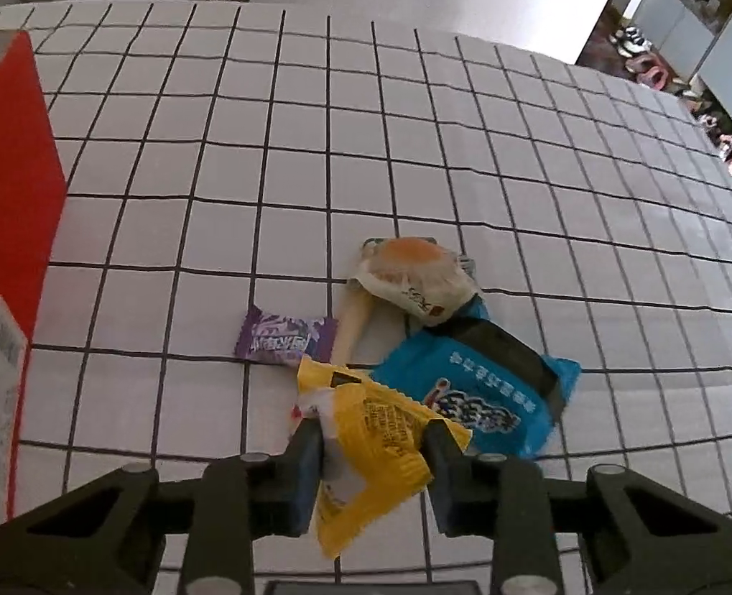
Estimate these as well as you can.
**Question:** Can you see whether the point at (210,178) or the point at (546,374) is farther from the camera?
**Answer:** the point at (210,178)

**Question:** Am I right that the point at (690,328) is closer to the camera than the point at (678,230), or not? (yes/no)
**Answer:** yes

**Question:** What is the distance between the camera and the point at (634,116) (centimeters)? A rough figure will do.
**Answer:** around 42 centimetres

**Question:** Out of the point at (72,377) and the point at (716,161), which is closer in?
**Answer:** the point at (72,377)

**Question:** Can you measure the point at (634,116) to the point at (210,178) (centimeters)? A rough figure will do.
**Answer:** around 37 centimetres

